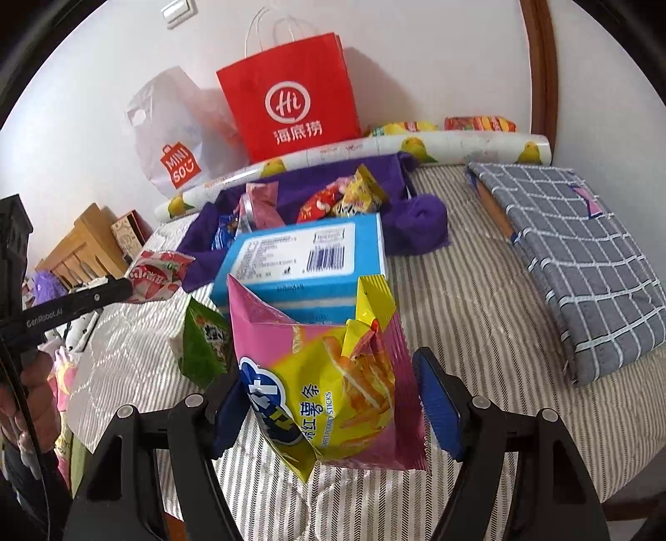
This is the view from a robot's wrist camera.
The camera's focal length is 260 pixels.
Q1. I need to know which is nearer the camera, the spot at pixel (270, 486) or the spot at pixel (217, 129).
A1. the spot at pixel (270, 486)

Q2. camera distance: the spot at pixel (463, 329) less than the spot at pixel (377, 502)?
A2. no

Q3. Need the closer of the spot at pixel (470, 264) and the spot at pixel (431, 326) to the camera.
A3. the spot at pixel (431, 326)

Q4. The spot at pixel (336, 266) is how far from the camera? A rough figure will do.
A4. 20 cm

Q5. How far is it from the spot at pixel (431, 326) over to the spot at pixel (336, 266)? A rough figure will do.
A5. 10 cm

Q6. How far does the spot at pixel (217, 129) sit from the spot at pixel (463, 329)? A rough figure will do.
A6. 54 cm

